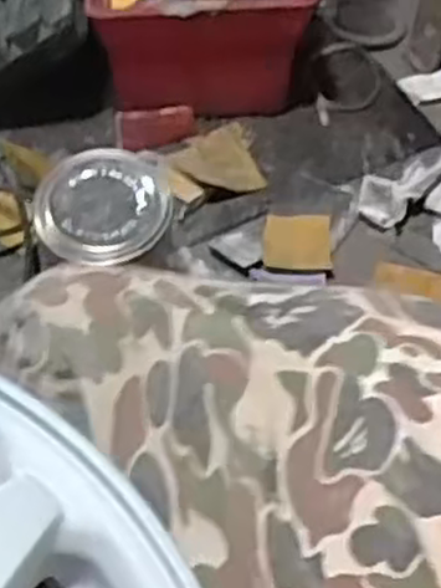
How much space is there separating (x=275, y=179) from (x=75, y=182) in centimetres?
24.2

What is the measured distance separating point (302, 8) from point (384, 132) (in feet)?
0.587

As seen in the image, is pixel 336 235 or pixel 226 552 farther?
pixel 336 235

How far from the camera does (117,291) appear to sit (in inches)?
18.76

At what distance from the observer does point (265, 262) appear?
0.829m

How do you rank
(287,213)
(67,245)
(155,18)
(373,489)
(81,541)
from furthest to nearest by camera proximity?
(287,213), (155,18), (67,245), (373,489), (81,541)

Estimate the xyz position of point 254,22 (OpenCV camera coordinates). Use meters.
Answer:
(0.030, -0.236, 0.801)

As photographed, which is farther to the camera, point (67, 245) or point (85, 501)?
point (67, 245)

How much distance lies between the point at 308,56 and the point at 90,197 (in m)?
0.367

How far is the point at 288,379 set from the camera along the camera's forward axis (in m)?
0.433

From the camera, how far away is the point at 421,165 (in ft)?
2.822

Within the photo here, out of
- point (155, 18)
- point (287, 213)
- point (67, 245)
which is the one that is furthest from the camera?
point (287, 213)

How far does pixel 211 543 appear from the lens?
17.07 inches

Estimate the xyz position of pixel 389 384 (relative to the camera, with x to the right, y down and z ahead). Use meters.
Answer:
(0.075, 0.040, 0.427)

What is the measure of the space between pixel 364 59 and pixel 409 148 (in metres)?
0.131

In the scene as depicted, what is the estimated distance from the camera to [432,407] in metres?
0.423

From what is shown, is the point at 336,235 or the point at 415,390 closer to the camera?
the point at 415,390

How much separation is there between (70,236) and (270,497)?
1.062ft

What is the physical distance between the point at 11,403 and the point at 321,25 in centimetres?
71.2

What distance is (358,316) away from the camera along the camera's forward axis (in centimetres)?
46.1

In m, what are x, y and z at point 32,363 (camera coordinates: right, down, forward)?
(-0.093, 0.034, 0.463)

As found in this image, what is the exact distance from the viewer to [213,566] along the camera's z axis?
17.06 inches

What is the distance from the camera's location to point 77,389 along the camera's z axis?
0.452 m
